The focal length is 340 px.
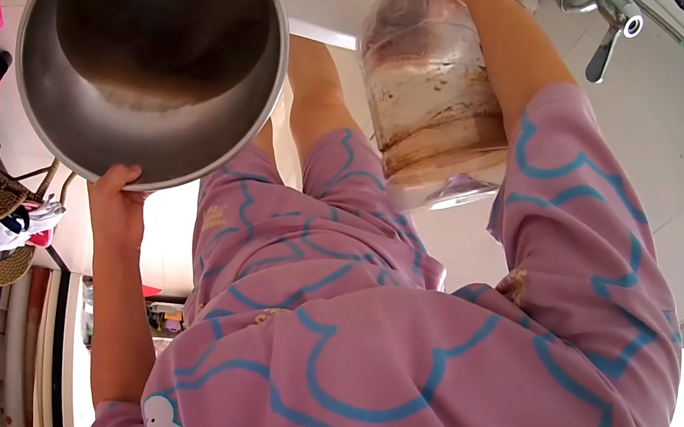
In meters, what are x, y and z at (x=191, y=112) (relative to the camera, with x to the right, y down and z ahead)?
(-0.179, -0.120, 0.367)

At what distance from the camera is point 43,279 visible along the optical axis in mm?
1991

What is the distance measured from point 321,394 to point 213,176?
441 mm

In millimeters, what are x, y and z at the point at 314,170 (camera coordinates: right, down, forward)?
(-45, -71, 560)

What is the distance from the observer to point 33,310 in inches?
71.07

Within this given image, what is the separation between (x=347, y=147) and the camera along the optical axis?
55.6 cm

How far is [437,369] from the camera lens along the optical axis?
16.6cm

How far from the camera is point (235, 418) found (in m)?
0.158

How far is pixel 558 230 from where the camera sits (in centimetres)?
18.3

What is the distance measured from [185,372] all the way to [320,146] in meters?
0.441

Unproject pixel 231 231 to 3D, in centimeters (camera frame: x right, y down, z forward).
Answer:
(-15.3, 2.7, 45.8)

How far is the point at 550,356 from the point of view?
14.2cm

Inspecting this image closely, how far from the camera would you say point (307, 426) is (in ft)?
0.498

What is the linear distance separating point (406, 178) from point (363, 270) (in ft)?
0.656

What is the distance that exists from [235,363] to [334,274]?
0.413 ft

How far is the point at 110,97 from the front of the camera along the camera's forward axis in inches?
12.72
